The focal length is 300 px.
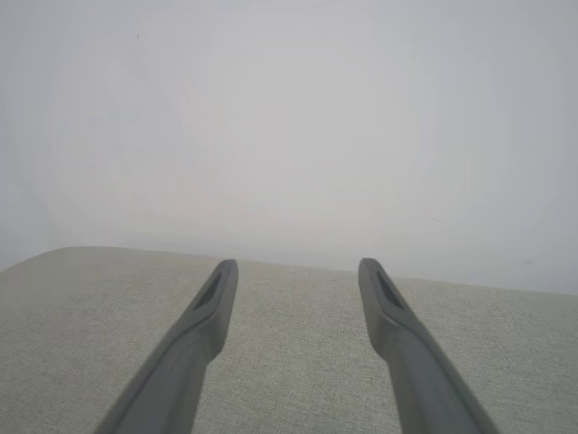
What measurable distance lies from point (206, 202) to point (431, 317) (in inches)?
18.23

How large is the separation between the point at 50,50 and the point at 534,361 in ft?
2.873

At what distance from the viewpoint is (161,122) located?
1.852 feet

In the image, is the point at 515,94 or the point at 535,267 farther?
the point at 535,267

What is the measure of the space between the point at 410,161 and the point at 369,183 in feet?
0.235

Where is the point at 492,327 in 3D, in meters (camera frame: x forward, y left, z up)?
(0.294, -0.205, -0.111)

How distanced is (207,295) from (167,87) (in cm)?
54.1

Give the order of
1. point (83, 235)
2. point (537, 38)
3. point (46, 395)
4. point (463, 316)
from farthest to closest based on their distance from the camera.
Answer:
point (83, 235), point (537, 38), point (463, 316), point (46, 395)

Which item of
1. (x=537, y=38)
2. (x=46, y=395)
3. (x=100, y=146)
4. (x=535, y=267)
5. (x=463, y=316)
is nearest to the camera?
(x=46, y=395)

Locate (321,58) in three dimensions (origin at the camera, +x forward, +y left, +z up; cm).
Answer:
(43.7, -4.8, 23.4)

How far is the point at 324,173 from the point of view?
51.6cm

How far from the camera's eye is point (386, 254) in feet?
1.797

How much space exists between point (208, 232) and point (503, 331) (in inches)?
21.15

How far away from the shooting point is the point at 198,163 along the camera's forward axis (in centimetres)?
58.1

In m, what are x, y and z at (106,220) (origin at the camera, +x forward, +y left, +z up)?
(0.754, 0.460, -0.010)

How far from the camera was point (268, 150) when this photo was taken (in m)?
0.526

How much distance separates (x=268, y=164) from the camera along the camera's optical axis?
21.16 inches

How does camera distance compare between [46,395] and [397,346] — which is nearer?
[397,346]

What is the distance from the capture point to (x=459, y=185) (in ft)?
1.510

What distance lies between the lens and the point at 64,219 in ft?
2.610

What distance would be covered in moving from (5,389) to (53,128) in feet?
1.996

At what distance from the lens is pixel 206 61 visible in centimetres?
48.5

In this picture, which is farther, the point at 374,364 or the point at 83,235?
the point at 83,235
